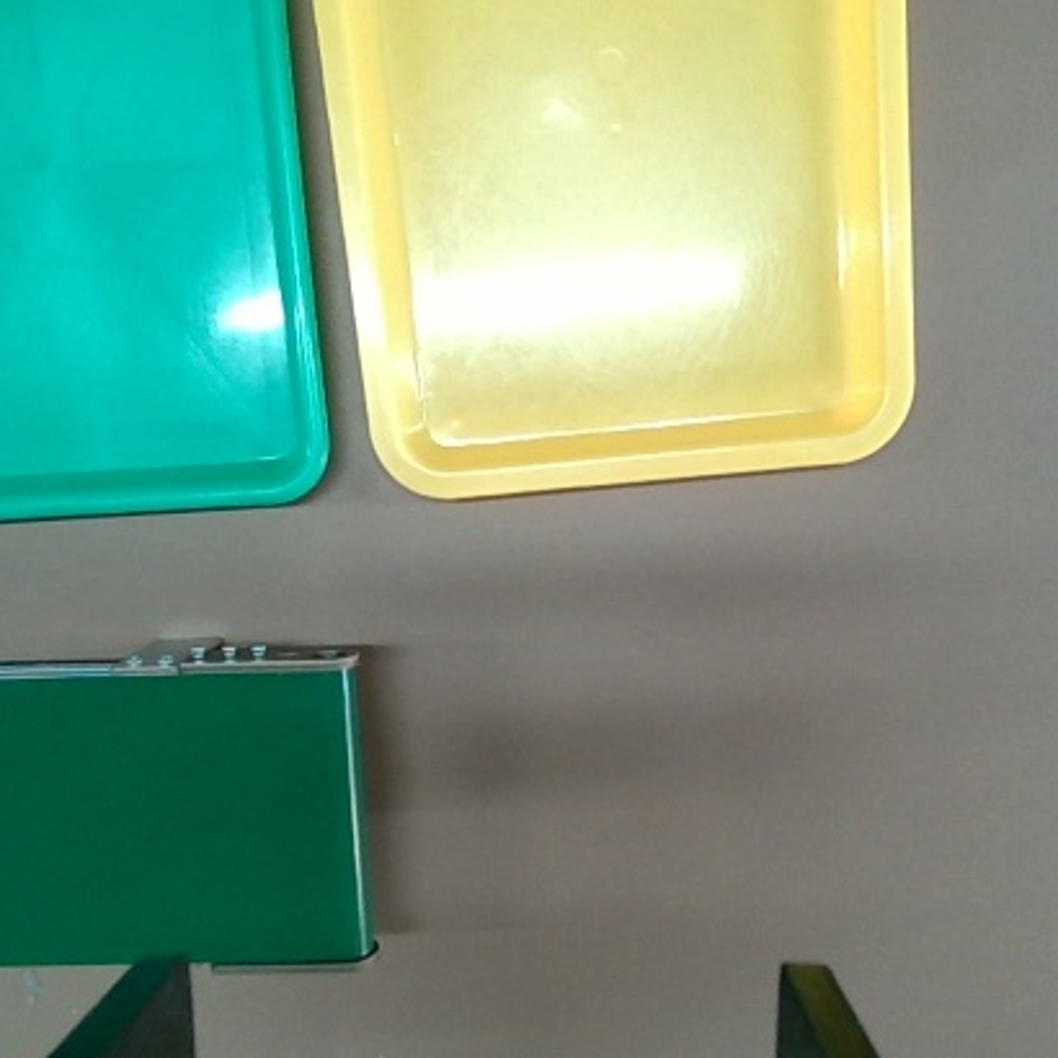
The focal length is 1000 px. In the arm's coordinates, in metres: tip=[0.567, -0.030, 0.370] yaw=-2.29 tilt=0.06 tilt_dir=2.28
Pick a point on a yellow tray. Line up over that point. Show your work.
Yellow tray: at (620, 207)
Going straight down, the gripper lands at: (539, 614)
Offset right in the image ≈ 0.042 m
Offset up in the image ≈ 0.203 m
Image right, in the arm's axes = (cos(yaw), sin(yaw)) = (cos(-2.29), sin(-2.29)) = (-0.659, -0.752)
Image up, in the arm's axes = (-sin(yaw), cos(yaw)) = (0.752, -0.659)
Move = offset right · image right + offset up · image up = 0.042 · (-0.659, -0.752) + 0.203 · (0.752, -0.659) = (0.125, -0.165) m
Target = tip + move = (0.567, -0.030) + (0.125, -0.165) = (0.692, -0.195) m
Distance to move = √(0.125² + (-0.165)²) = 0.207 m
Already lined up (within 0.02 m)? 0.207 ≥ 0.02, so no
